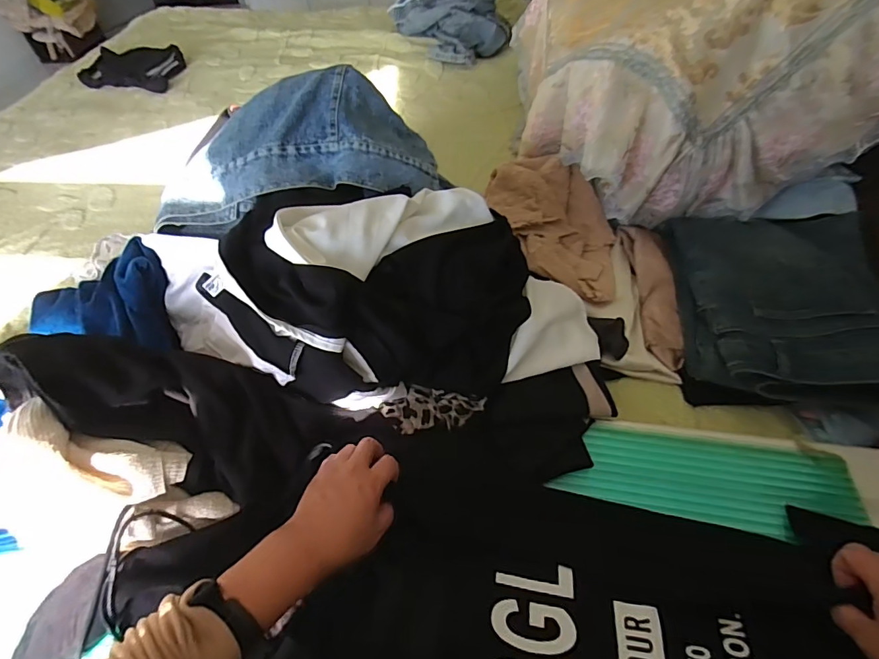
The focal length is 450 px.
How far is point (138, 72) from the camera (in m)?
1.43
